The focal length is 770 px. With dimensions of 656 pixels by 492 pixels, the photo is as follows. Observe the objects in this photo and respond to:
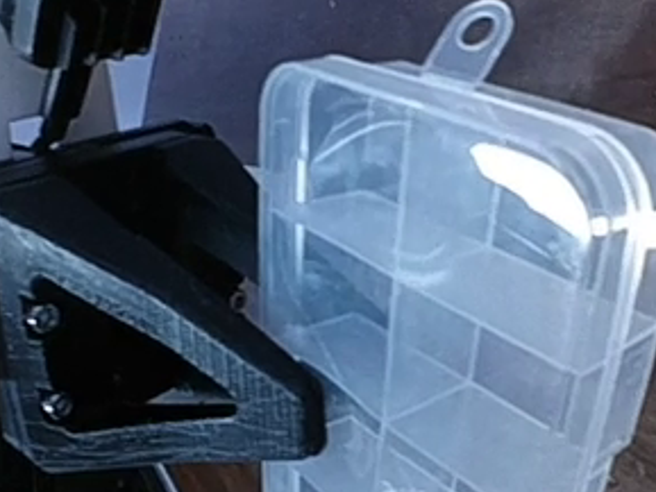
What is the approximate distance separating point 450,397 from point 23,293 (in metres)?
0.090

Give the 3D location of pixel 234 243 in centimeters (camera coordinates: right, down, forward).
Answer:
(-2.2, -0.1, 17.8)

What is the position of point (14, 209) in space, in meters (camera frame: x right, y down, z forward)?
(-0.063, -0.007, 0.145)

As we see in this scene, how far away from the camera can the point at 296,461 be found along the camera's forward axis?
0.145 meters

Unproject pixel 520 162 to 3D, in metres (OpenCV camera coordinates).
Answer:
(0.022, -0.010, 0.087)

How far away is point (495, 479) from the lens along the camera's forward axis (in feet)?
0.338

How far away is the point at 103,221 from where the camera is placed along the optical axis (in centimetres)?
14.9

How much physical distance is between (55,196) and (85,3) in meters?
0.042

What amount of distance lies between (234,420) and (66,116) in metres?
0.089

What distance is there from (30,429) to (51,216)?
2.02 inches

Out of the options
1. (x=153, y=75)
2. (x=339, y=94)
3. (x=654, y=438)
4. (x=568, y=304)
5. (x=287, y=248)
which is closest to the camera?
(x=568, y=304)

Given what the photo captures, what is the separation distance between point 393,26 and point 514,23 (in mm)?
73

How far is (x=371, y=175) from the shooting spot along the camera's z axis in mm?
113

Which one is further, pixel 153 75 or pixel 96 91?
pixel 153 75

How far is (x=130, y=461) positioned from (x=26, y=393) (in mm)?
28

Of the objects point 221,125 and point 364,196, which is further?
point 221,125

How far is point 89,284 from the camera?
14.1cm

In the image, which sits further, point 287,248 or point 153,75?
point 153,75

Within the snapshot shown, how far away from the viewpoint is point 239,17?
0.440 metres

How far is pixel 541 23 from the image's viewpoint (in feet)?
0.658

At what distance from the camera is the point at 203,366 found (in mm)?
136

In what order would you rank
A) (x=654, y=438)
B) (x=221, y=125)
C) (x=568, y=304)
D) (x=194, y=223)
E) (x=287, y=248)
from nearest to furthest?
(x=568, y=304) < (x=287, y=248) < (x=654, y=438) < (x=194, y=223) < (x=221, y=125)

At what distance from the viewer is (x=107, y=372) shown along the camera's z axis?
0.165 metres
